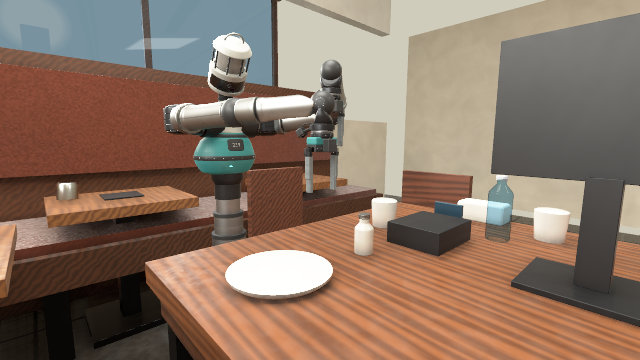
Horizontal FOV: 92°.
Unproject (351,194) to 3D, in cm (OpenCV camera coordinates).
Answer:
(30.0, 13.8, 292.9)

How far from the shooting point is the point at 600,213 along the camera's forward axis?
0.649 metres

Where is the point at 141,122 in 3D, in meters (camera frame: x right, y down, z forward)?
(-1.305, -0.420, 2.250)

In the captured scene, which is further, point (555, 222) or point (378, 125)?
point (378, 125)

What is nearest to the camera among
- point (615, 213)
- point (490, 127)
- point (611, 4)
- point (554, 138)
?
point (615, 213)

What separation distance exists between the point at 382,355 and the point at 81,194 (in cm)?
217.7

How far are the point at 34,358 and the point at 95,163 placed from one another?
1.149 meters

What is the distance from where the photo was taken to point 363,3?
3904 mm

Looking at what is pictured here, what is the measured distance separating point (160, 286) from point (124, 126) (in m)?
1.864

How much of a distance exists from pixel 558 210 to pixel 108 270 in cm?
201.7

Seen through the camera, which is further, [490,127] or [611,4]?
[490,127]

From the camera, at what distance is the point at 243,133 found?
1.217m

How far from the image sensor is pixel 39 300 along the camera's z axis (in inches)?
80.35

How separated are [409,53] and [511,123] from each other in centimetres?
616.2

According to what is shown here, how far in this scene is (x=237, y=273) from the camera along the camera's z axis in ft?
2.403

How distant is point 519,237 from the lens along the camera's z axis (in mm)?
1078

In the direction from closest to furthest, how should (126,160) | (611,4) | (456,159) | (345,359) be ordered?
(345,359) < (126,160) < (611,4) < (456,159)

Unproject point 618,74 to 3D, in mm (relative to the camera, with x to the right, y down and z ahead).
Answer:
(596, -211, 615)

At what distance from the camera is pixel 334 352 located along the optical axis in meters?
0.491

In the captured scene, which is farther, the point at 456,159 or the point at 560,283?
the point at 456,159

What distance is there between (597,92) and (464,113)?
5.426 m

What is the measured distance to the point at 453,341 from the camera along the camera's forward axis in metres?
0.520

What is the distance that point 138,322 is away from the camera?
6.054 feet
